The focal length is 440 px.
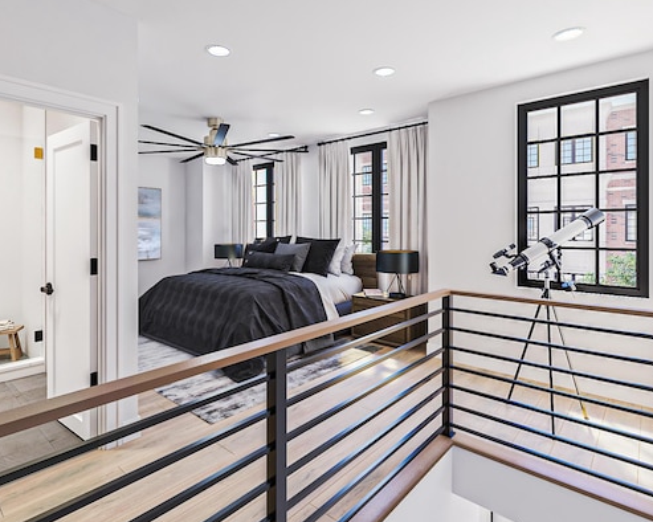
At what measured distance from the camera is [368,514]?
1.99m

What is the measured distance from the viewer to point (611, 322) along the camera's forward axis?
343cm

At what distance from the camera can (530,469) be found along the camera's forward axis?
2.40 meters

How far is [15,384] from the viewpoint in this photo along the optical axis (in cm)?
364

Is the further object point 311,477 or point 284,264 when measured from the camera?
point 284,264

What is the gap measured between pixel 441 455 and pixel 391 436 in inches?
12.2

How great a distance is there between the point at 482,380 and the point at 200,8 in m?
3.44

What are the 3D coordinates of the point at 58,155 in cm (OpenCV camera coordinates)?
(-182, -71, 285)

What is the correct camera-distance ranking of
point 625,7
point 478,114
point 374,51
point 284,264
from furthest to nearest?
1. point 284,264
2. point 478,114
3. point 374,51
4. point 625,7

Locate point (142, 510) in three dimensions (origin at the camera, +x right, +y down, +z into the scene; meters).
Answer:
(-0.81, 1.09, 1.91)

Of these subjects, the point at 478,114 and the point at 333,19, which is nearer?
the point at 333,19

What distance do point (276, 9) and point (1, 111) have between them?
3.04 meters

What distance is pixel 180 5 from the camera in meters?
2.34

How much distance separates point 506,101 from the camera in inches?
149

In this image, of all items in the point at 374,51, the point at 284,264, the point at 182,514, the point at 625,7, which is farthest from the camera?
the point at 284,264

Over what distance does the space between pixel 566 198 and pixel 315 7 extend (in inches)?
97.2

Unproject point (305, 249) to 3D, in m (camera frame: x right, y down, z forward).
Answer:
(-0.28, -0.15, 5.66)

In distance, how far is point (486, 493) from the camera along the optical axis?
255 cm

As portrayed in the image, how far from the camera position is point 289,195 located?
6.50 metres

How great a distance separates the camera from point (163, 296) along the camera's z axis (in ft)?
16.0

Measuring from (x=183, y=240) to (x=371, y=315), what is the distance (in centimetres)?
628

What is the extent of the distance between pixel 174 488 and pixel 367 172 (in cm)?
443

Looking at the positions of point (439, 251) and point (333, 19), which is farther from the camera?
point (439, 251)
